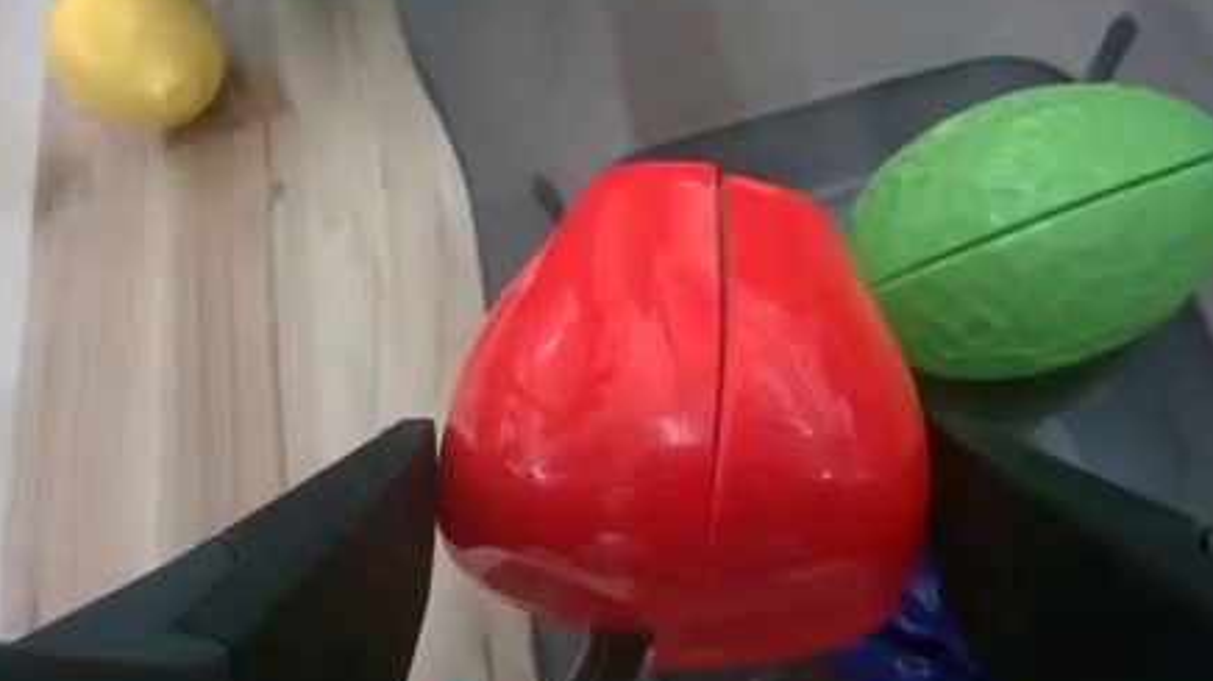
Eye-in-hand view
Can you estimate how wide the red fruit at pixel <680, 415> actually is? Measure in m. 0.051 meters
depth from camera for the red fruit at pixel <680, 415>
Measure in m. 0.087 meters
Estimate the true distance between the light green fruit at pixel <1047, 229> and the red fruit at pixel <680, 415>. Measure in m. 0.085 meters
